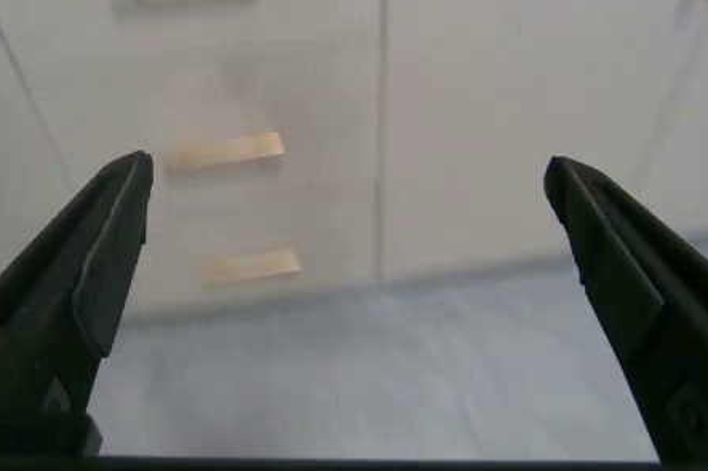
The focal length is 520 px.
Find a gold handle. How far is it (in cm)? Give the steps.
Location: (197, 154)
Edges: (166, 159), (282, 144)
Span in pixels = sqrt((282 - 166)**2 + (159 - 144)**2) = 117 px
Physical span ~ 14.9 cm
Distance from the camera = focal length * physical span / span in pixels = 520 * 14.9 / 117 = 66.2 cm
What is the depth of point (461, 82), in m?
0.647
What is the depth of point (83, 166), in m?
0.660
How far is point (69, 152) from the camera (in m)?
0.644
